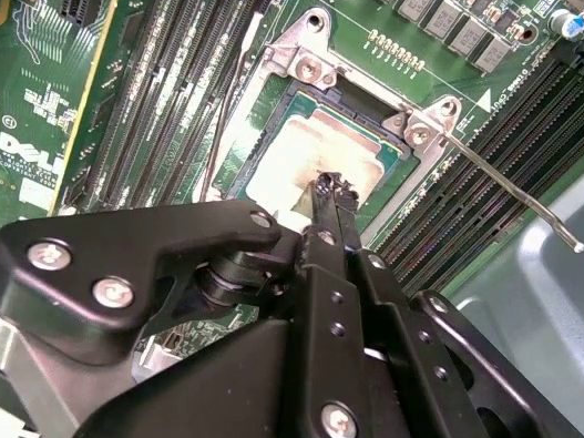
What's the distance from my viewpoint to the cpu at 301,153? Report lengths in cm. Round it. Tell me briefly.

In camera coordinates, the cpu at 301,153 has a depth of 16 centimeters.

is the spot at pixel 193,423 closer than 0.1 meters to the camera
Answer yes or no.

Yes.

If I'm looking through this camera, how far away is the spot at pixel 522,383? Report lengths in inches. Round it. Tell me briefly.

The spot at pixel 522,383 appears at a camera distance of 4 inches.

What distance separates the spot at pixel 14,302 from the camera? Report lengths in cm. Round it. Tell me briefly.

The distance between the lens and the spot at pixel 14,302 is 6 centimeters.

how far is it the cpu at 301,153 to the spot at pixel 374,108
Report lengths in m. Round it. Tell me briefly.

From the cpu at 301,153 to the spot at pixel 374,108 it is 0.03 meters.

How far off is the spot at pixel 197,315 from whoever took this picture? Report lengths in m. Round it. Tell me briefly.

The range from the camera to the spot at pixel 197,315 is 0.11 meters.

